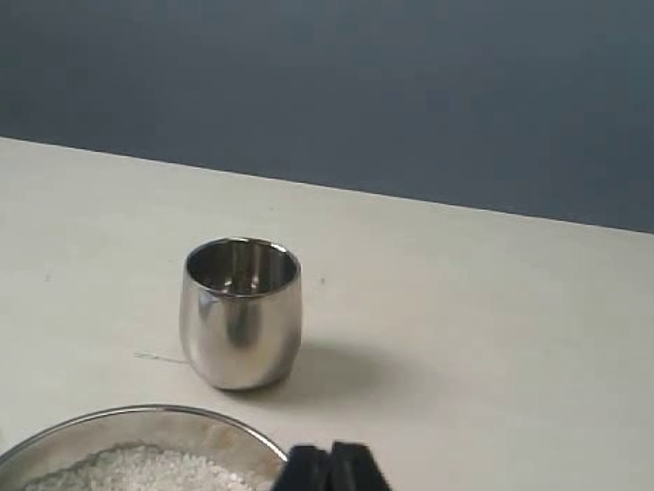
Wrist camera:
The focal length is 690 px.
object width the cup: 69 mm
range to the bowl: 296 mm
